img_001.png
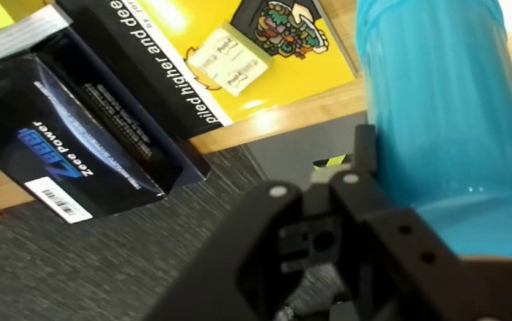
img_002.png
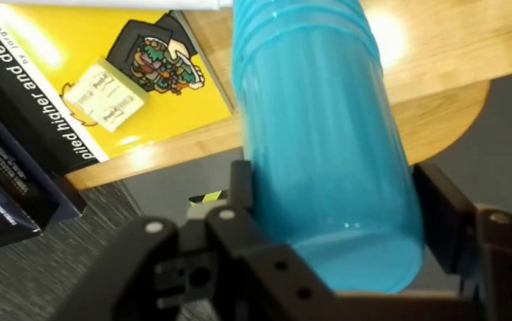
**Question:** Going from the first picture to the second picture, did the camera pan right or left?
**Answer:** right

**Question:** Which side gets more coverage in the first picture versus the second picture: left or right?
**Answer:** left

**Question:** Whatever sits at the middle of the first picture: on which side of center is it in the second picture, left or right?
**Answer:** left

